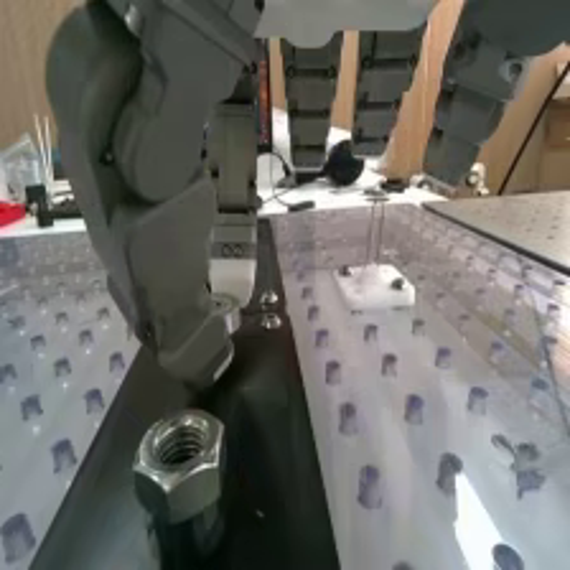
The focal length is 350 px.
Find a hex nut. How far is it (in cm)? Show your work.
Pixel: (187, 466)
Opposite edges: (133, 466), (222, 466)
Apparent size = 222 - 133 = 89 px
Real size ≈ 1.9 cm
Distance = focal length * real size / apparent size = 350 * 1.9 / 89 = 7.5 cm
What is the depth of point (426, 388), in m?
0.133
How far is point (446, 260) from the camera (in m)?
0.247
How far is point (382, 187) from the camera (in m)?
0.908
